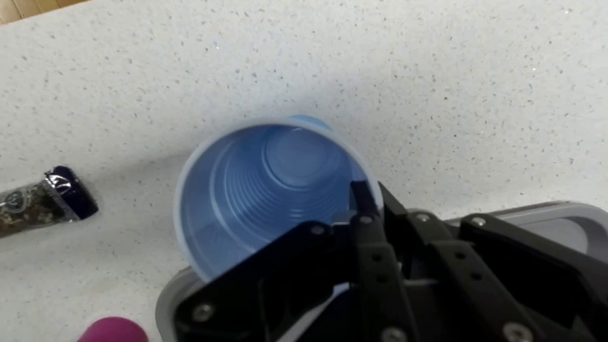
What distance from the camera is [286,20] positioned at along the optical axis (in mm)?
241

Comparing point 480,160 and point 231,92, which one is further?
point 480,160

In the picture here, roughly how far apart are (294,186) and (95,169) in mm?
161

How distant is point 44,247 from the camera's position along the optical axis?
0.970ft

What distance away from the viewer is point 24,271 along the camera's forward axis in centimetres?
30.3

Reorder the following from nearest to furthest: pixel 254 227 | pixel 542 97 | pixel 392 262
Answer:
pixel 392 262, pixel 254 227, pixel 542 97

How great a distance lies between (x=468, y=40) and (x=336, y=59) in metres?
0.096

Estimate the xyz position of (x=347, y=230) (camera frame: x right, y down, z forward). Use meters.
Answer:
(0.014, 0.022, 0.121)

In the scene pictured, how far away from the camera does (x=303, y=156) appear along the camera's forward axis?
0.245m

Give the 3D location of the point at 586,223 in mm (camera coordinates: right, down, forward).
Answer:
(241, 49, 299)

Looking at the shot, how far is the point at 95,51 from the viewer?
0.795ft

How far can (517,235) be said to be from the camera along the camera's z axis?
0.113 m

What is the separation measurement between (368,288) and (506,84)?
243 mm

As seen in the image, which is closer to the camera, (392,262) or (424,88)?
(392,262)

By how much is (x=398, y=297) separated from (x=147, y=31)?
241mm

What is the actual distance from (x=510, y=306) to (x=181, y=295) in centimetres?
29.2

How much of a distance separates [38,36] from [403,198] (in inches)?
11.63

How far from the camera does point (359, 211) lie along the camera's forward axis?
13.0 cm

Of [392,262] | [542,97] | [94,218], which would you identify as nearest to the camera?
[392,262]

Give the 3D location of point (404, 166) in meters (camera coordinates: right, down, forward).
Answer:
(0.079, 0.000, 0.283)

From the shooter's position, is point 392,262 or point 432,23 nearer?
point 392,262

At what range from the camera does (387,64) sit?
25.4cm

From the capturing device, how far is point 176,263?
30.7 centimetres
